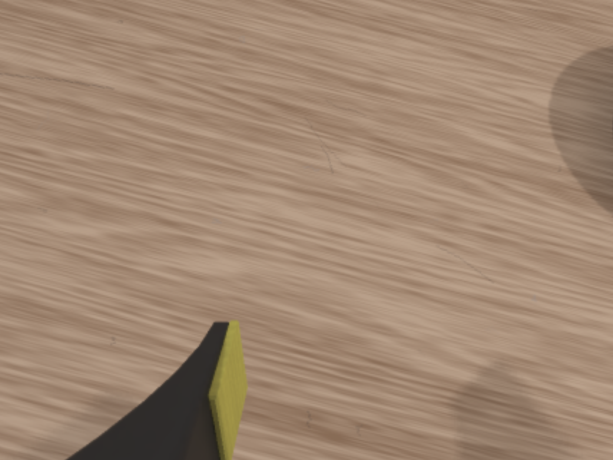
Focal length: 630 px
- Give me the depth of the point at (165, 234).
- ~21 centimeters
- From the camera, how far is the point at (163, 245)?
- ~21 centimeters
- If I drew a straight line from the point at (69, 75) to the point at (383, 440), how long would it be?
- ~17 centimeters
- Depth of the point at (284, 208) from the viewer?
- ~22 centimeters
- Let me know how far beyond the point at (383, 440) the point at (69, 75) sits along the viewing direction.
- ~6 centimeters
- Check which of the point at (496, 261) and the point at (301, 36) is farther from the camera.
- the point at (301, 36)
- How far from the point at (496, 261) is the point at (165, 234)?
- ~11 centimeters
